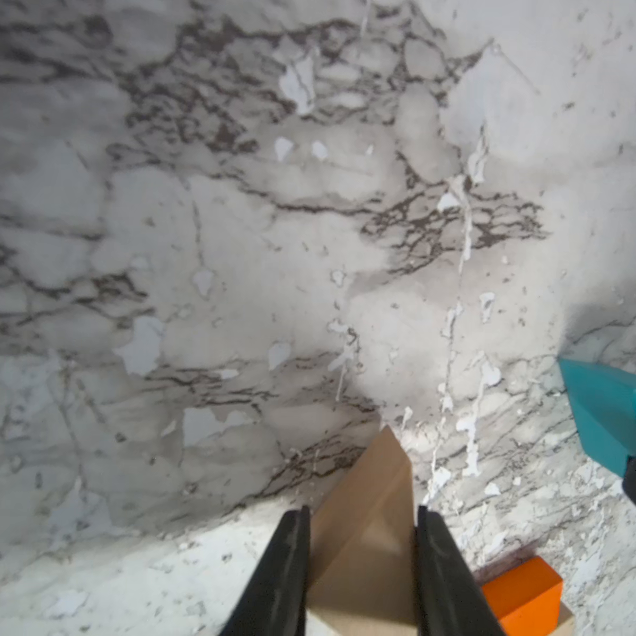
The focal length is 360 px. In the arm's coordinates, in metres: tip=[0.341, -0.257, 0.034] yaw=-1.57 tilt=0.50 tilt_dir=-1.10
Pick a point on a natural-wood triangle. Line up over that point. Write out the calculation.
Natural-wood triangle: pixel (369, 511)
Where the gripper would land: (353, 526)
Gap right in the image ≈ -0.001 m
Gap up in the image ≈ 0.013 m
Image right, in the arm's axes = (cos(yaw), sin(yaw)) = (cos(-1.57), sin(-1.57)) = (0.001, -1.000)
Image up, in the arm's axes = (-sin(yaw), cos(yaw)) = (1.000, 0.001)
Move = gap right · image right + gap up · image up = -0.001 · (0.001, -1.000) + 0.013 · (1.000, 0.001) = (0.013, 0.001) m
New position = tip + move = (0.341, -0.257) + (0.013, 0.001) = (0.354, -0.256) m
Distance to move = √(0.013² + 0.001²) = 0.013 m
Lined up already (within 0.02 m)? 0.013 < 0.02, so yes
